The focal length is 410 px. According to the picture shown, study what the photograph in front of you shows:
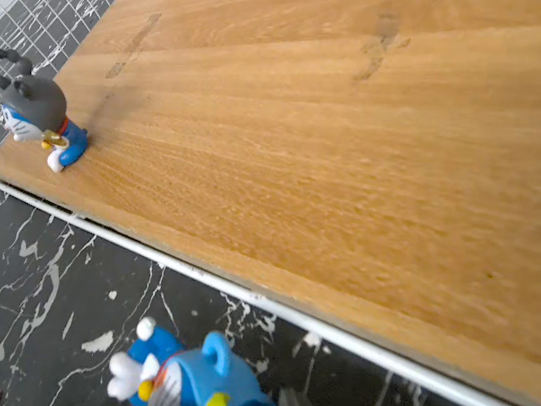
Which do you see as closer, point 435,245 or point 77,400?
point 435,245

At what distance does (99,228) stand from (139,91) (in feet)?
0.229

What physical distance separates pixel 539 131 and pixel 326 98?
60 mm

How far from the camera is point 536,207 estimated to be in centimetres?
10.4

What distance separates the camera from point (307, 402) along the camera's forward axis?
3.67 inches

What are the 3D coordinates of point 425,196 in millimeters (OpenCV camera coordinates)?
(39, -2, 115)

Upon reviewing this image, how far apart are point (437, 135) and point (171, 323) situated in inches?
3.88

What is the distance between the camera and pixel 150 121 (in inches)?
7.22

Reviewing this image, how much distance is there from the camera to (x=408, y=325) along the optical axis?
0.100 meters

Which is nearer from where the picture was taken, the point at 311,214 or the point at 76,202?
the point at 311,214

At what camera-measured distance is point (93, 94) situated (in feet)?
0.720

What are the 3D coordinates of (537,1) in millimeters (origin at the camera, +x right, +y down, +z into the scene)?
(78, -56, 134)

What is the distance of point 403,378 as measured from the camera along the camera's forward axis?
107 mm

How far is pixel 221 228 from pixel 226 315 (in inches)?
1.02

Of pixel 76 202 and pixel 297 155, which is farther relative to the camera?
pixel 76 202

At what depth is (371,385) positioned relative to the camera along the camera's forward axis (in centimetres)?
10.8

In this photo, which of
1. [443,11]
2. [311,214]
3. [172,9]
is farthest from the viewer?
[172,9]

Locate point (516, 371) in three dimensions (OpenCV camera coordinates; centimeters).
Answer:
(4.6, 3.0, 9.0)

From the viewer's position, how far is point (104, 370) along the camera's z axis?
0.455 feet

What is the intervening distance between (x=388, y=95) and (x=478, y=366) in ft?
0.253

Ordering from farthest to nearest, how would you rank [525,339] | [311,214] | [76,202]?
[76,202]
[311,214]
[525,339]

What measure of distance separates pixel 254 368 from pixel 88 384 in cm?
6.3

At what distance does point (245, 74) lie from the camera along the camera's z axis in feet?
0.567
